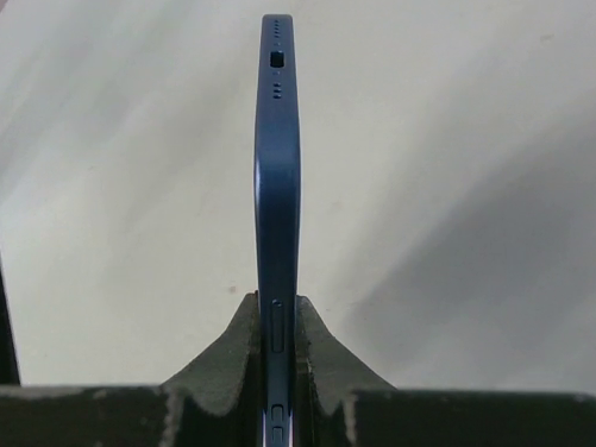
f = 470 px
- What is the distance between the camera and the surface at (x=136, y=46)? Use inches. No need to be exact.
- 17 in
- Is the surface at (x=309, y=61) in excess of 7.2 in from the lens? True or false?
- True
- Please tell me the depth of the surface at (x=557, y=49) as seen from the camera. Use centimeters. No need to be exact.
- 23 cm
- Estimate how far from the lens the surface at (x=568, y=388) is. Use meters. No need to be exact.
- 0.19 m
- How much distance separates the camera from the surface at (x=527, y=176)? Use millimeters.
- 219 mm
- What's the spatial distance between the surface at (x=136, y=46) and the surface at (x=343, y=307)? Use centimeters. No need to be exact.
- 32 cm
